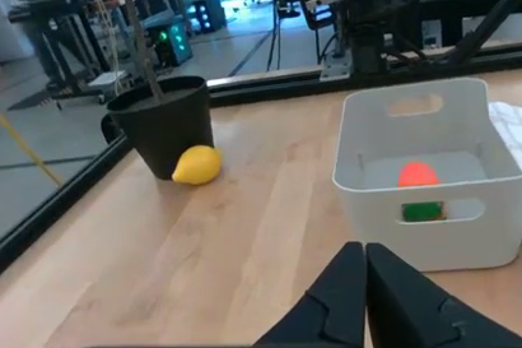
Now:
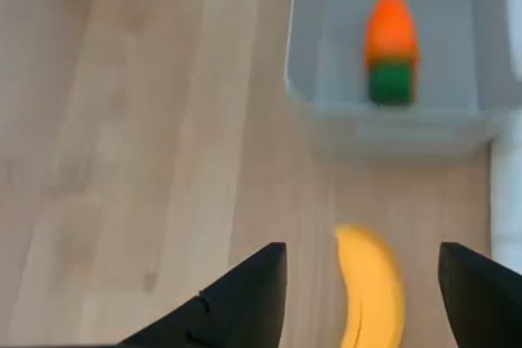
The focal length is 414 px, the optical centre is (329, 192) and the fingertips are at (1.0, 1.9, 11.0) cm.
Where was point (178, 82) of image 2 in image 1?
[245, 238]
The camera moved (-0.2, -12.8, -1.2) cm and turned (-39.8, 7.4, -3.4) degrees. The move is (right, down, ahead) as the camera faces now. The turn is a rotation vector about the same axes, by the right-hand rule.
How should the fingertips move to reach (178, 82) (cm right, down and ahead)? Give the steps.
In image 1: (245, 238)
Lens distortion: small
Without the rotation = (245, 238) rotated by (39.8, -7.4, 3.4) degrees = (169, -96)
Parallax in y = -96 - 82 = -178 px
Pixels from centre = -96 - 192 = -288 px
Depth = (focal length * move down - pixels from centre * move ahead) / parallax = (414 * (-12.8) - (-288) * (-1.2)) / (-178) = (-5299.2 - 345.6) / (-178) = -5644.8 / (-178) = 31.7 cm
Right of the camera = (x - centre x) * depth / focal length = (178 - 329) * 31.7 / 414 = -11.6 cm
Down from the camera = (y - centre y) * depth / focal length = (82 - 192) * 31.7 / 414 = -8.4 cm
From the fingertips = (right, down, depth) - fingertips = (-11.6, -8.4, 31.7) - (1.0, 1.9, 11.0) = (-12.6, -10.3, 20.7) cm
Would closing now pinch that exact spot? no
